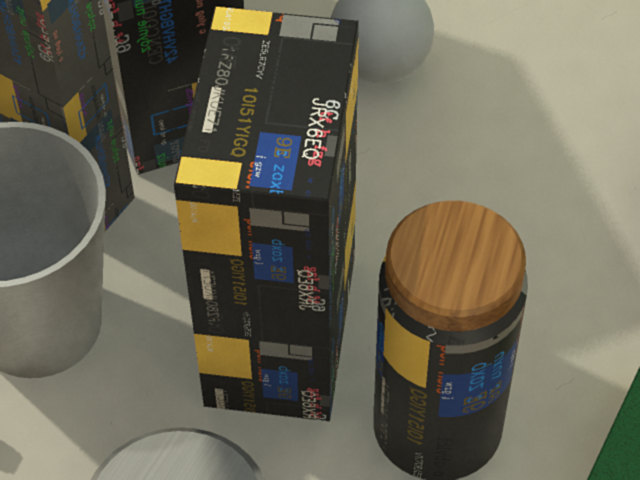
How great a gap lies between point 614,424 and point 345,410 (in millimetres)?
128

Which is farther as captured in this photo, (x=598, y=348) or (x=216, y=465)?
(x=598, y=348)

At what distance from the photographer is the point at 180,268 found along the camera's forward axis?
0.844 metres

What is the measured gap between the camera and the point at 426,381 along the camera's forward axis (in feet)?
2.284

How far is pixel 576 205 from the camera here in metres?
0.864

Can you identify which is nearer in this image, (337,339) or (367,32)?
(337,339)

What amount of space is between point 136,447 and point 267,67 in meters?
0.187

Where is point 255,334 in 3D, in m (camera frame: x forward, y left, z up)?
(0.736, 0.029, -0.042)

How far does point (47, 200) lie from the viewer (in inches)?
31.49

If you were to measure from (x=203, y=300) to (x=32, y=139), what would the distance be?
122mm

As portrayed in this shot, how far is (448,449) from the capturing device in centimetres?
74.3

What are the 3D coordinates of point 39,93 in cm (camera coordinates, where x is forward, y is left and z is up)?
(76.2, 12.8, 6.7)

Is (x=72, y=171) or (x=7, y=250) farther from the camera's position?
(x=7, y=250)

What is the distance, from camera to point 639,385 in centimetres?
76.8

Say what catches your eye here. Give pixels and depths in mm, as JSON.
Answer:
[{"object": "box", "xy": [270, 209], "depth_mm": 654}, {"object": "ball", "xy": [389, 36], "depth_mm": 868}]

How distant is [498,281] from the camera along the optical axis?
2.170 feet

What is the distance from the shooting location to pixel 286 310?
715mm

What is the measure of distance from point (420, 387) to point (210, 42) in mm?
169
